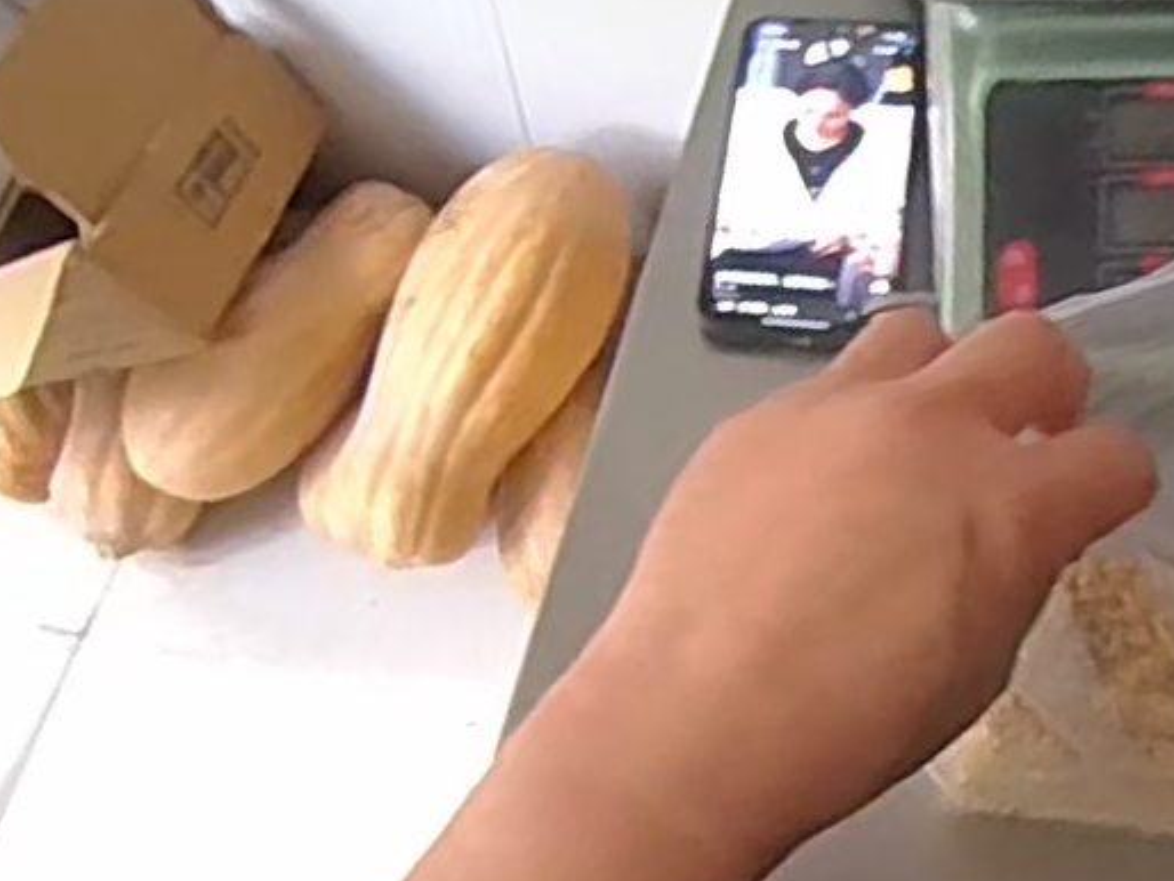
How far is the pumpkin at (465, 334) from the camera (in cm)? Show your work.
Edge pixels: (579, 152), (373, 563)
Actual size across the view ≈ 37.7 cm
Apparent size = √((579 − 373)² + (563 − 152)²) = 460 px
Focal length ≈ 1540 px
Depth = focal length × actual size ÷ apparent size = 1540 × 37.7 ÷ 460 = 126.2 cm
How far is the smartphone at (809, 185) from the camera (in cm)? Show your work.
Edge pixels: (820, 19), (805, 353)
Actual size across the view ≈ 13.7 cm
Apparent size = √((820 − 805)² + (353 − 19)²) = 334 px
Depth = focal length × actual size ÷ apparent size = 1540 × 13.7 ÷ 334 = 63.2 cm
